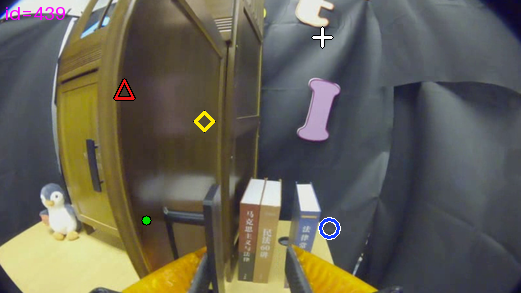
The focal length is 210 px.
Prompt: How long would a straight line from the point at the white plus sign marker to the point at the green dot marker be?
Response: About 1025 millimeters, straight-line.

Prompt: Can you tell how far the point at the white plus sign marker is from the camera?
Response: Approximately 824 millimeters.

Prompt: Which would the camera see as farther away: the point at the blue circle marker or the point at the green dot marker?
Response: The point at the blue circle marker is farther.

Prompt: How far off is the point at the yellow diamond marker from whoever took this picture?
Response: Somewhere near 238 millimeters.

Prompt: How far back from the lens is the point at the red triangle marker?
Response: The point at the red triangle marker sits about 79 millimeters away.

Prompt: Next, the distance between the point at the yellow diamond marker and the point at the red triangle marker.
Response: Just about 159 millimeters.

